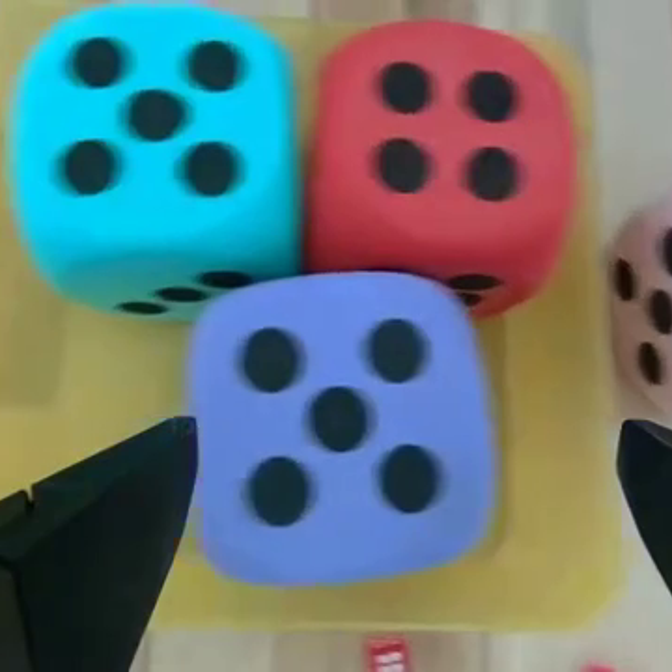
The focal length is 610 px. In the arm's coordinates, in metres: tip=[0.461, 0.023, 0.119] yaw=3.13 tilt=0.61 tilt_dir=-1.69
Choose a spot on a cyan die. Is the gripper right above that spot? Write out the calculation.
Cyan die: pixel (152, 118)
Spot straight below the gripper: (384, 454)
Gap right in the picture: about -0.064 m
Gap up in the picture: about 0.090 m
Picture right, in the arm's axes = (cos(yaw), sin(yaw)) = (cos(3.13), sin(3.13)) = (-1.000, 0.012)
Picture up, in the arm's axes = (-sin(yaw), cos(yaw)) = (-0.012, -1.000)
Move = gap right * picture right + gap up * picture up = -0.064 * (-1.000, 0.012) + 0.090 * (-0.012, -1.000) = (0.063, -0.091) m
New position = tip + move = (0.461, 0.023) + (0.063, -0.091) = (0.524, -0.068) m
Distance to move = sqrt(0.063^2 + (-0.091)^2) = 0.111 m
Lined up (within 0.02 m)? 0.111 >= 0.02, so no
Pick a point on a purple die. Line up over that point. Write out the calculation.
Purple die: pixel (338, 392)
Spot straight below the gripper: (384, 454)
Gap right in the picture: about -0.011 m
Gap up in the picture: about 0.016 m
Picture right, in the arm's axes = (cos(yaw), sin(yaw)) = (cos(3.13), sin(3.13)) = (-1.000, 0.012)
Picture up, in the arm's axes = (-sin(yaw), cos(yaw)) = (-0.012, -1.000)
Move = gap right * picture right + gap up * picture up = -0.011 * (-1.000, 0.012) + 0.016 * (-0.012, -1.000) = (0.011, -0.016) m
New position = tip + move = (0.461, 0.023) + (0.011, -0.016) = (0.472, 0.007) m
Distance to move = sqrt(0.011^2 + (-0.016)^2) = 0.019 m
Lined up already (within 0.02 m)? 0.019 < 0.02, so yes
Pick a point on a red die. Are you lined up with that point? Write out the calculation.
Red die: pixel (441, 185)
Spot straight below the gripper: (384, 454)
Gap right in the picture: about 0.016 m
Gap up in the picture: about 0.074 m
Picture right, in the arm's axes = (cos(yaw), sin(yaw)) = (cos(3.13), sin(3.13)) = (-1.000, 0.012)
Picture up, in the arm's axes = (-sin(yaw), cos(yaw)) = (-0.012, -1.000)
Move = gap right * picture right + gap up * picture up = 0.016 * (-1.000, 0.012) + 0.074 * (-0.012, -1.000) = (-0.017, -0.074) m
New position = tip + move = (0.461, 0.023) + (-0.017, -0.074) = (0.444, -0.051) m
Distance to move = sqrt((-0.017)^2 + (-0.074)^2) = 0.076 m
Lined up (within 0.02 m)? 0.076 >= 0.02, so no
